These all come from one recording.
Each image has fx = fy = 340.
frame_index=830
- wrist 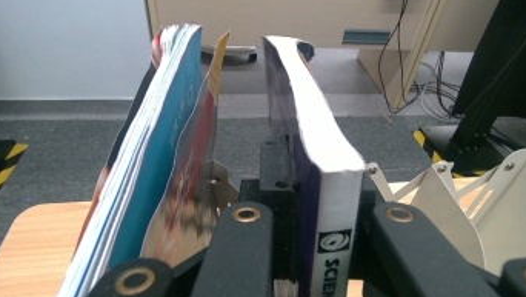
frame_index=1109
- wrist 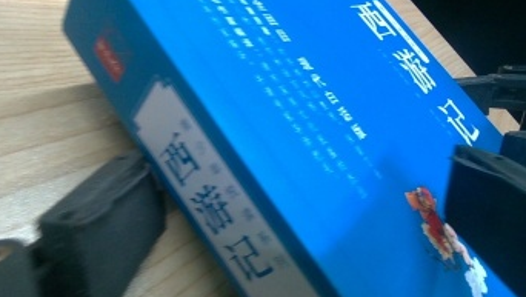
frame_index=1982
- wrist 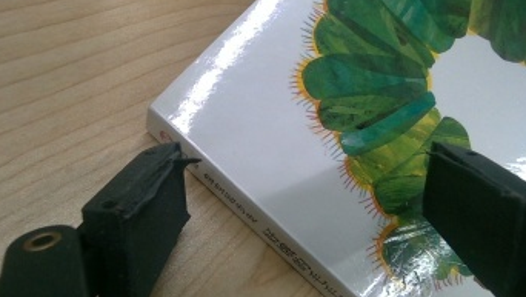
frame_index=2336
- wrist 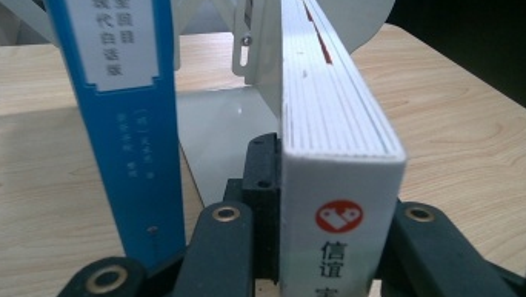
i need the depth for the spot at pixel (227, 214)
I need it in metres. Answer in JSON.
{"answer_m": 0.08}
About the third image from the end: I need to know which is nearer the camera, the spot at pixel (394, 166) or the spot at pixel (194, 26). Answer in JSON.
{"answer": "spot at pixel (194, 26)"}
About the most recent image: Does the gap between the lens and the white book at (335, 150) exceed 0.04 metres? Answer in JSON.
{"answer": true}
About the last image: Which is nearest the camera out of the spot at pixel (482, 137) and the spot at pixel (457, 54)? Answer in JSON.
{"answer": "spot at pixel (482, 137)"}
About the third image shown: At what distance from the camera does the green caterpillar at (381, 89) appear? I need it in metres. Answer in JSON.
{"answer_m": 0.12}
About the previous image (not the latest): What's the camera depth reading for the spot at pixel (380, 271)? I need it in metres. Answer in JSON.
{"answer_m": 0.10}
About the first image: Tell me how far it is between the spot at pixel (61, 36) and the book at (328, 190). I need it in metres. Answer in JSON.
{"answer_m": 1.55}
